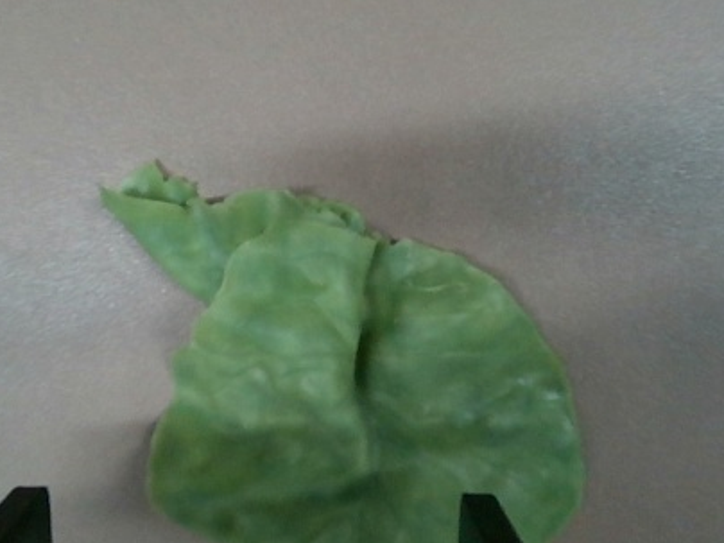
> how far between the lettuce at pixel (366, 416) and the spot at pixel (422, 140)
73 mm
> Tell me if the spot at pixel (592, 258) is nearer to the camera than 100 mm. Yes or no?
No
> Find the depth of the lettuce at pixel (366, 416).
179 mm
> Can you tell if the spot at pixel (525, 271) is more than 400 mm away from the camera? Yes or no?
No
